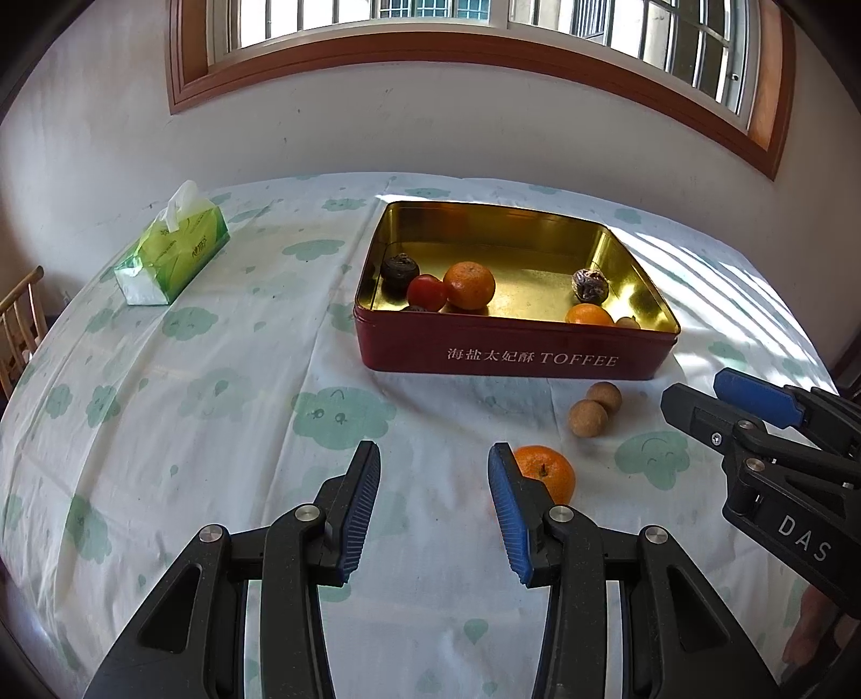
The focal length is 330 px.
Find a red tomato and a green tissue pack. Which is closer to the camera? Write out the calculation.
Red tomato: pixel (425, 292), depth ~ 24.3 cm
Green tissue pack: pixel (189, 229), depth ~ 28.1 cm
Depths: 24.3 < 28.1
Answer: red tomato
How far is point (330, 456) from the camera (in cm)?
18.1
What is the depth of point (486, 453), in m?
0.19
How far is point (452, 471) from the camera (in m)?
0.18
